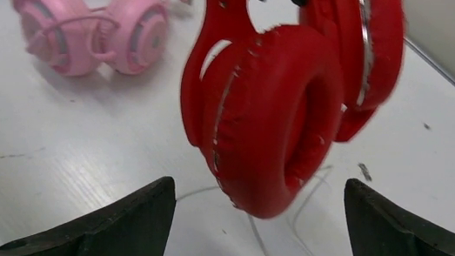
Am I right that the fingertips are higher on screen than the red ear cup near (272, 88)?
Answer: no
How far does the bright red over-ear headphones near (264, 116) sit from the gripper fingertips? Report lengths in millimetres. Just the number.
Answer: 38
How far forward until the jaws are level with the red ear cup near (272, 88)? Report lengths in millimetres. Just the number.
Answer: 15
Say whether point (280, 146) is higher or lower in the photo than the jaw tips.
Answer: higher
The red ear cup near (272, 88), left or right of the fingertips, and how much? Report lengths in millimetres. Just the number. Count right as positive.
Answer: 6
